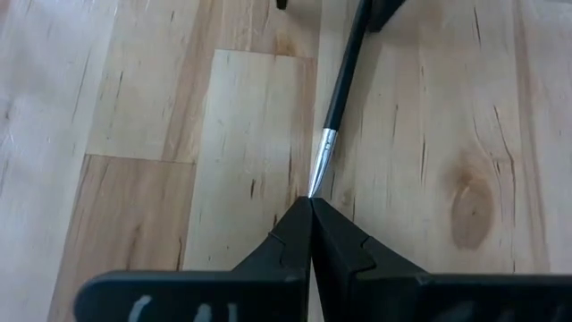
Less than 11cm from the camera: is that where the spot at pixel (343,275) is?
yes
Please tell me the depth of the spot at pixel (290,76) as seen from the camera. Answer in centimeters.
12.0
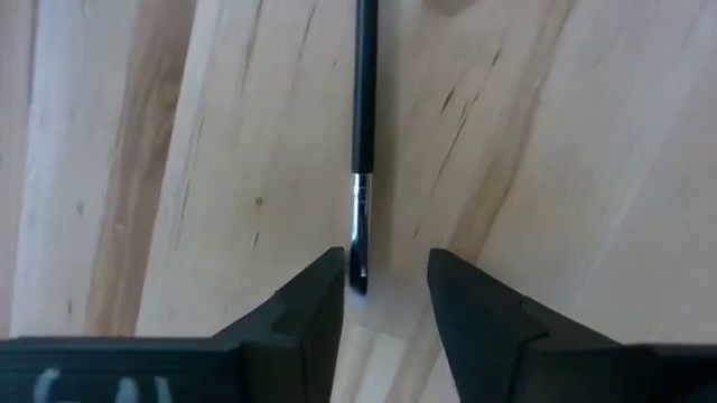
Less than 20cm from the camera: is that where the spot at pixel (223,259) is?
yes
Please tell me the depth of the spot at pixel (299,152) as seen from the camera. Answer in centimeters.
10.1
